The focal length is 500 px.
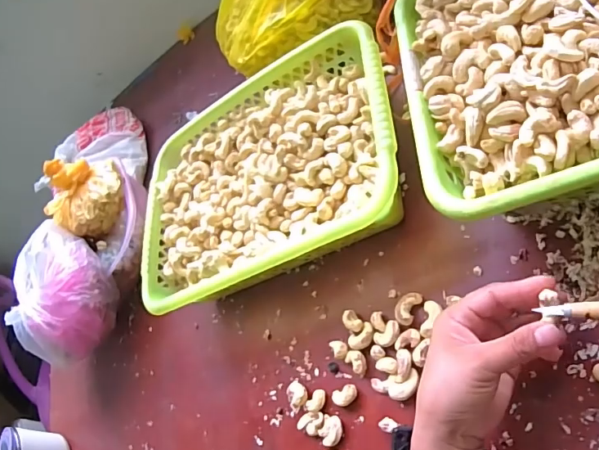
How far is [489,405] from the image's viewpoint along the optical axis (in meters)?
0.28

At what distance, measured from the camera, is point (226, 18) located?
25.88 inches

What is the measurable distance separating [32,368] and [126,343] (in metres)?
1.15

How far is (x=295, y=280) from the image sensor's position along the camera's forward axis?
518 mm

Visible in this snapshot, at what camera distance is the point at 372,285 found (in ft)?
1.49

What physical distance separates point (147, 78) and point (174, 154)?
17.81 inches

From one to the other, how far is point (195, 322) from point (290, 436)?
0.687 ft

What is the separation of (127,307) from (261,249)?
1.174 ft

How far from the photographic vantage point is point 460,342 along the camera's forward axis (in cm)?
29.2

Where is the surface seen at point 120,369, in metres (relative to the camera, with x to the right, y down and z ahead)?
(-0.282, 0.206, 0.710)

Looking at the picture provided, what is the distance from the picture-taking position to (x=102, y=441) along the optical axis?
2.294 feet

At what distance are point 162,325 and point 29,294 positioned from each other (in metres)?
0.21

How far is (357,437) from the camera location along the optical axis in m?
0.41

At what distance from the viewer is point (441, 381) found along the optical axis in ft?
0.95

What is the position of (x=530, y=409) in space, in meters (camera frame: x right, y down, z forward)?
(0.165, 0.134, 0.321)

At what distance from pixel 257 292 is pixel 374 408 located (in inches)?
7.97

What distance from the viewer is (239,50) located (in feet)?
2.03

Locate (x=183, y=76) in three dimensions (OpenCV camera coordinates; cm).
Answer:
(-22.6, -27.3, 89.6)
